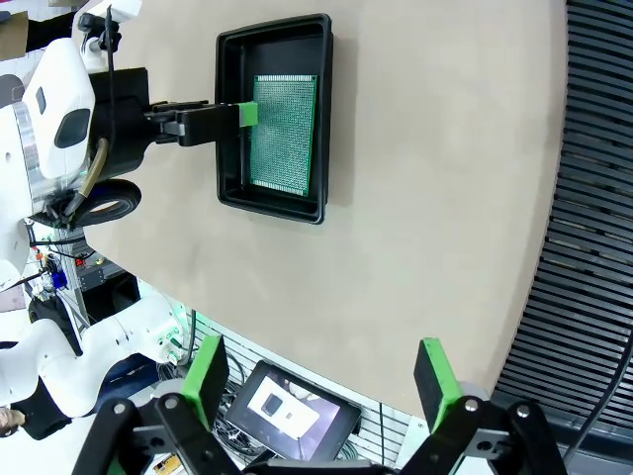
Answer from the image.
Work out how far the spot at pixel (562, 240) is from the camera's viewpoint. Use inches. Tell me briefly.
Estimated at 8.4 inches.
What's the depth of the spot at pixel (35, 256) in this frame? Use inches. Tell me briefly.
Approximately 66.0 inches.
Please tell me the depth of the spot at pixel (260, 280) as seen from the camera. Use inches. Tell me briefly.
Roughly 17.1 inches.
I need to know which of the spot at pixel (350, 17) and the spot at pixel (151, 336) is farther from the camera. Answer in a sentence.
That's the spot at pixel (151, 336).
